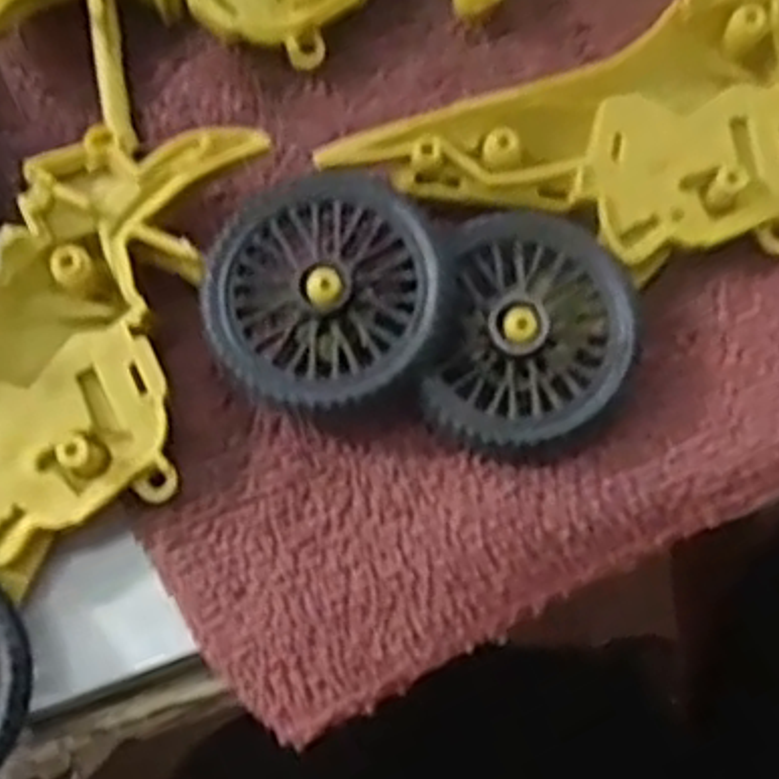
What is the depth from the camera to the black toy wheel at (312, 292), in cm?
17.8
